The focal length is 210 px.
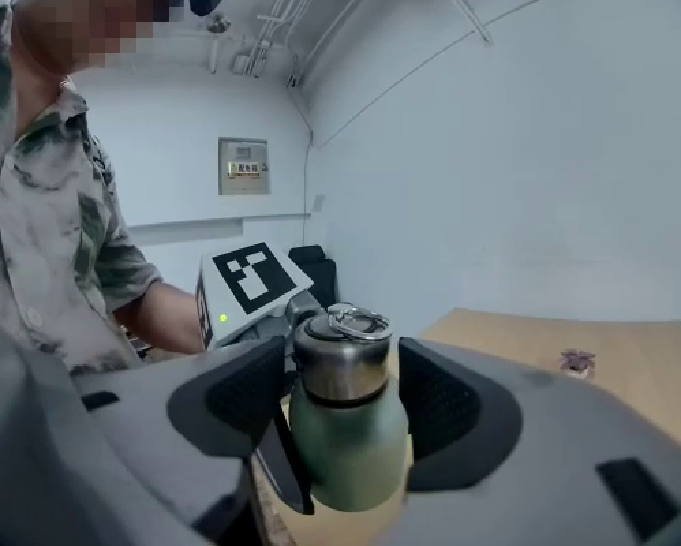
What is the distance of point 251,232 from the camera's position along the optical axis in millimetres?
1875

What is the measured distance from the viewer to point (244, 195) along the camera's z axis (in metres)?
1.761

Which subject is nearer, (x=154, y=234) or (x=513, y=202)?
(x=513, y=202)

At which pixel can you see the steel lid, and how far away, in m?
(341, 365), 0.092 m

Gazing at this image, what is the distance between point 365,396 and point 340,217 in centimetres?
182.6

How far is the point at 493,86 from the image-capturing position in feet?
1.977

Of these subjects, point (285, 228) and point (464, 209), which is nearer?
point (464, 209)

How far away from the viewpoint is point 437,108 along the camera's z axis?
2.864 feet

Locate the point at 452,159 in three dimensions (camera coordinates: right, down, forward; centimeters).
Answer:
(59.7, -58.6, 90.4)

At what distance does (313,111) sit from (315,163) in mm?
641

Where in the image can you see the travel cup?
(350, 453)

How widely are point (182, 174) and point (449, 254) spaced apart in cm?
218.0

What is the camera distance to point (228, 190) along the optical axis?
66.12 inches

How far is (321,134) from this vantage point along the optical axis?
1826 mm

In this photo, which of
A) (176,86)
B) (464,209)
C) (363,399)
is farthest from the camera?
(176,86)

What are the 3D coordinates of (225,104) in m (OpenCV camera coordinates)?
(-1.167, -1.648, 1.491)

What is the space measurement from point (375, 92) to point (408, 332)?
5.841ft

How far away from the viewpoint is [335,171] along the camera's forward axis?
176.4 cm

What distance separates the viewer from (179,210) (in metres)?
1.466
